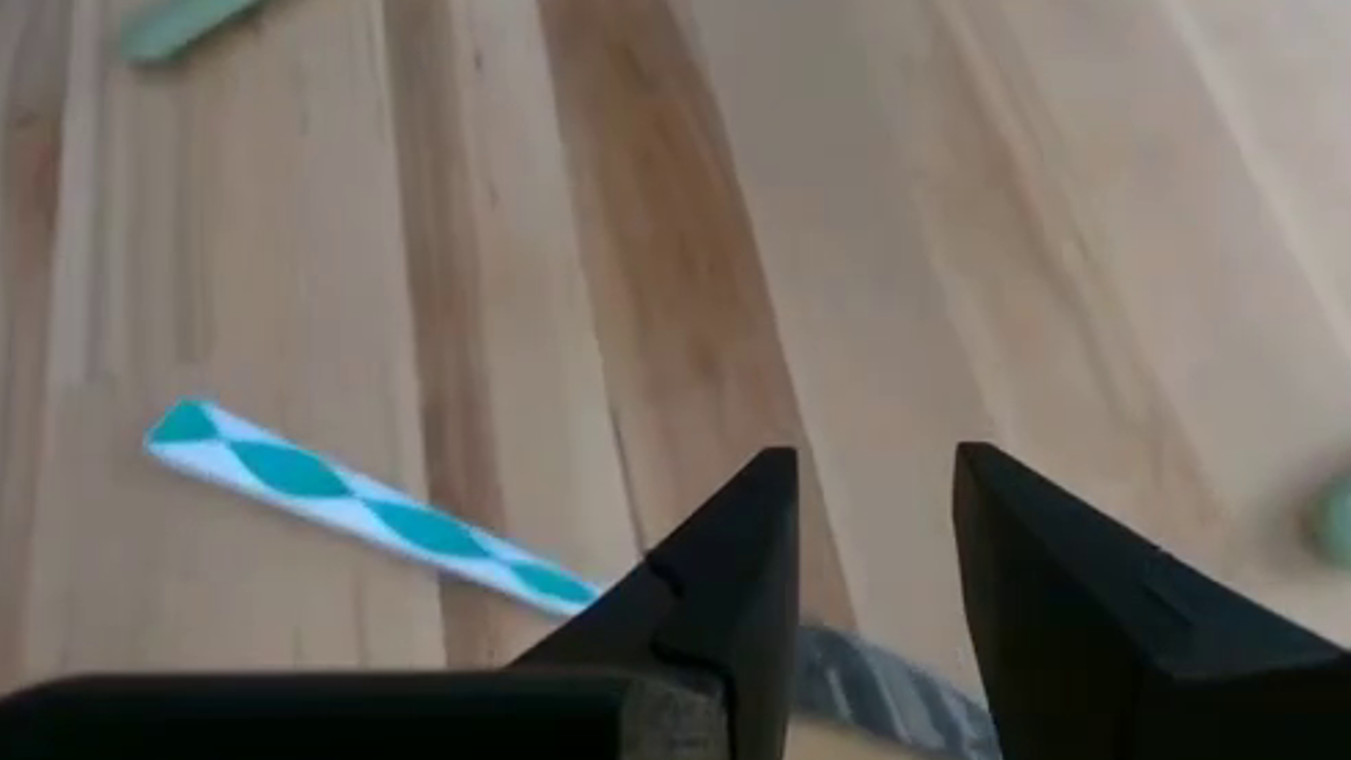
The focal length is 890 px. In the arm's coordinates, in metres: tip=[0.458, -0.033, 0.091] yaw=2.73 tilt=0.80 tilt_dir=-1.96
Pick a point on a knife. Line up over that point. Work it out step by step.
Knife: pixel (863, 690)
Spot straight below the gripper: (852, 600)
Gap right in the picture ≈ 0.002 m
Gap up in the picture ≈ -0.019 m
Picture right, in the arm's axes = (cos(yaw), sin(yaw)) = (cos(2.73), sin(2.73)) = (-0.916, 0.400)
Picture up, in the arm's axes = (-sin(yaw), cos(yaw)) = (-0.400, -0.916)
Move = gap right × picture right + gap up × picture up = 0.002 × (-0.916, 0.400) + (-0.019) × (-0.400, -0.916) = (0.006, 0.018) m
New position = tip + move = (0.458, -0.033) + (0.006, 0.018) = (0.464, -0.015) m
Length of the move = √(0.006² + 0.018²) = 0.019 m
Lined up to begin with (within 0.02 m)? 0.019 < 0.02, so yes
